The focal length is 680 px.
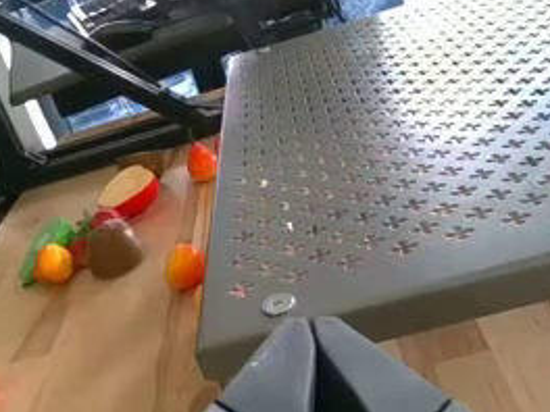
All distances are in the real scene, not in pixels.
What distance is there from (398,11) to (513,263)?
29.8 cm

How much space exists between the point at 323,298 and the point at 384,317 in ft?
0.055

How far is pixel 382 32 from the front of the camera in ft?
1.314

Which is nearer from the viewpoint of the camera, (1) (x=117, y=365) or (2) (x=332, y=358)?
(2) (x=332, y=358)

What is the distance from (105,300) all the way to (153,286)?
1.51 inches

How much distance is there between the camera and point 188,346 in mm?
420

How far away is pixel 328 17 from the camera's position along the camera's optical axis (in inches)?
28.57

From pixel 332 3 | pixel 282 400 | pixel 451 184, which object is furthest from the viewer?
pixel 332 3

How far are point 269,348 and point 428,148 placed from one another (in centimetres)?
16.9

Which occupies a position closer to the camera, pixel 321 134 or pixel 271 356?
pixel 271 356

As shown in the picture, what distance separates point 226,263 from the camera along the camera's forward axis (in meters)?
0.208

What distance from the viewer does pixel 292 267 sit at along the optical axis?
19.7 cm

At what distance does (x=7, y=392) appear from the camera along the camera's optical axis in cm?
43.0

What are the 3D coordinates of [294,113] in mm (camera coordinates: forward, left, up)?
(316, -9, 43)

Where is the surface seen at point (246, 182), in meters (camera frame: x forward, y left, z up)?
(0.260, 0.011, 0.009)

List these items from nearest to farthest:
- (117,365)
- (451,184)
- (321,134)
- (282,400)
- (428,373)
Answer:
(282,400), (451,184), (321,134), (428,373), (117,365)

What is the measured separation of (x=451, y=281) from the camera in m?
0.172

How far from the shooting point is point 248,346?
170 millimetres

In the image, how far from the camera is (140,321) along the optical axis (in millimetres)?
460

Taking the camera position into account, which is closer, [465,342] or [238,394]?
[238,394]

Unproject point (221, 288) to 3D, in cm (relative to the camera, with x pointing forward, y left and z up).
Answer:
(19.5, 1.5, -2.4)

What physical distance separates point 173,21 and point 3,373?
765mm

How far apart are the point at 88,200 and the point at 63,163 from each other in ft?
0.365
